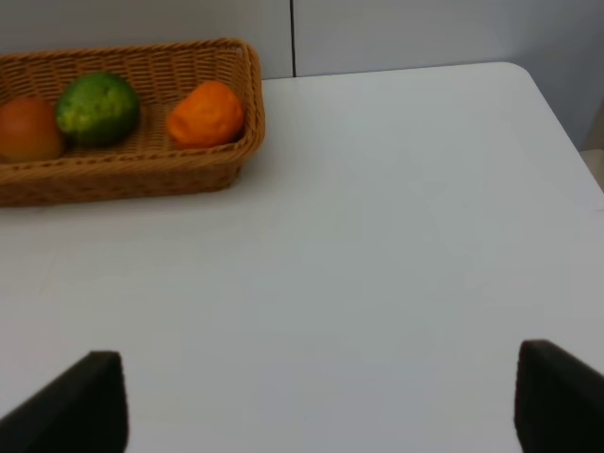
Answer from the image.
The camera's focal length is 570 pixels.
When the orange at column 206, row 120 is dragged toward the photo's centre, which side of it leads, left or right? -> Right
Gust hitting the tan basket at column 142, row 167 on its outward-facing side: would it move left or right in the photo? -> Right
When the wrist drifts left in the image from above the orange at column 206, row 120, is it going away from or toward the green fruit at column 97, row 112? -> Toward
